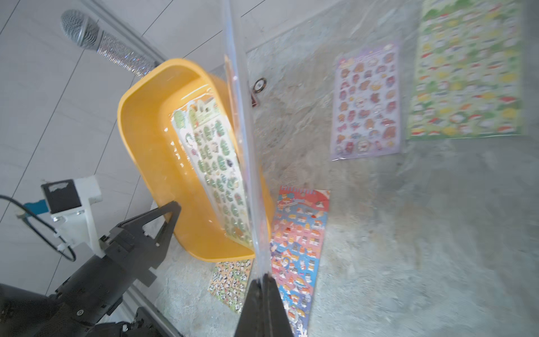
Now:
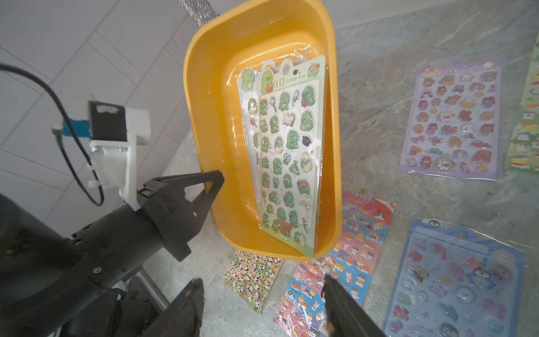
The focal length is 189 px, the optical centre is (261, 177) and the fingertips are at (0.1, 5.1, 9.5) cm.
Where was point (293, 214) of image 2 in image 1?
[240, 222]
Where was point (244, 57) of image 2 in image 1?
[172, 103]
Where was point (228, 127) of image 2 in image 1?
[175, 162]
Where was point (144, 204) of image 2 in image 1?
[105, 251]
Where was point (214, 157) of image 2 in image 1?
[167, 192]
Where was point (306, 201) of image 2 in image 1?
[243, 210]
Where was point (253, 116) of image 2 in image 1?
[192, 147]
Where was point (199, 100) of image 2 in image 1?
[141, 150]
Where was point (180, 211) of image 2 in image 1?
[139, 248]
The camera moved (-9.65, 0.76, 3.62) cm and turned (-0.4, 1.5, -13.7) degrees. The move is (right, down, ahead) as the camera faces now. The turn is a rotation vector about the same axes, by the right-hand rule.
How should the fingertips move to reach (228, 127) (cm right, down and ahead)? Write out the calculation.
Match in image 1: (175, 162)
Lens distortion: small
With the camera's turn undone = (175, 162) rotated by (0.4, -1.5, 13.7) degrees = (175, 140)
Parallax in x = 175 - 228 = -53 px
Pixels from centre = 175 - 261 = -86 px
Depth = (focal length * move right - pixels from centre * move ahead) / parallax = (189 * (-9.65) - (-86) * 3.62) / (-53) = (-1823.85 - (-311.32)) / (-53) = -1512.53 / (-53) = 28.5 cm
Right of the camera: about -4.9 cm
Down from the camera: about -7.1 cm
From the fingertips = (right, down, depth) - fingertips = (-4.9, -7.1, 28.5) - (0.1, 5.1, 9.5) = (-5.0, -12.2, 19.0) cm
If I closed now, would that point be between the fingertips? no
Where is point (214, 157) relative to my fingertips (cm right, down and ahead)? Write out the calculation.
Match in image 1: (167, 192)
Lens distortion: small
With the camera's turn undone = (167, 192) rotated by (0.4, -1.5, 13.7) degrees = (160, 167)
Parallax in x = 160 - 214 = -54 px
Pixels from centre = 160 - 261 = -101 px
Depth = (focal length * move right - pixels from centre * move ahead) / parallax = (189 * (-9.65) - (-101) * 3.62) / (-54) = (-1823.85 - (-365.62)) / (-54) = -1458.23 / (-54) = 27.0 cm
Right of the camera = (x - centre x) * depth / focal length = (214 - 261) * 27.0 / 189 = -6.7 cm
Down from the camera = (y - centre y) * depth / focal length = (157 - 177) * 27.0 / 189 = -2.9 cm
From the fingertips = (right, down, depth) - fingertips = (-6.7, -2.9, 27.0) - (0.1, 5.1, 9.5) = (-6.8, -8.0, 17.5) cm
If I closed now, would that point be between the fingertips? no
